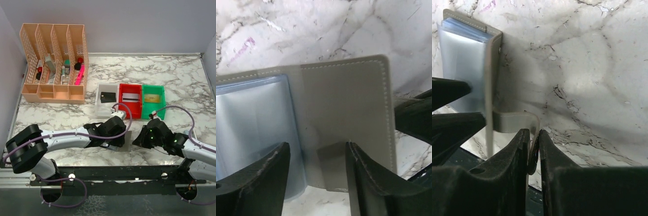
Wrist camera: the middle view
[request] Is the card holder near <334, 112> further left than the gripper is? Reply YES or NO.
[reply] NO.
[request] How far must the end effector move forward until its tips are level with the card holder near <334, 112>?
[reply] 0.018 m.
